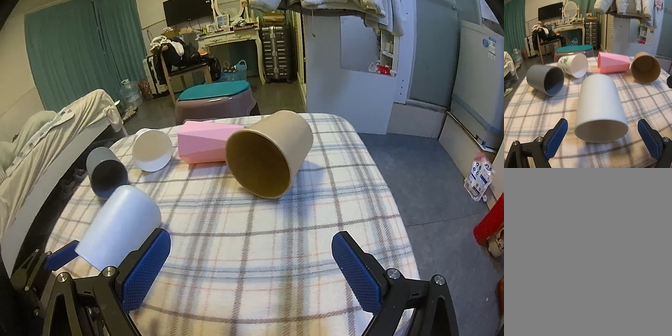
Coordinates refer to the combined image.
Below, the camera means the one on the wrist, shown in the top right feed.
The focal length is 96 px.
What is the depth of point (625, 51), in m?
1.166
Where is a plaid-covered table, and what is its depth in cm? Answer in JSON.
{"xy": [652, 105], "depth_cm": 19.9}
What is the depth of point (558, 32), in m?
1.802
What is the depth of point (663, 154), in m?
0.049
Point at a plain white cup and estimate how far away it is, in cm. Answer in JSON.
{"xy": [600, 108], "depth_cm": 10.2}
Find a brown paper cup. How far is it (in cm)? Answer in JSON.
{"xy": [646, 68], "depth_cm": 30.1}
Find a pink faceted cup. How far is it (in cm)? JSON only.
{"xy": [614, 63], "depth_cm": 26.8}
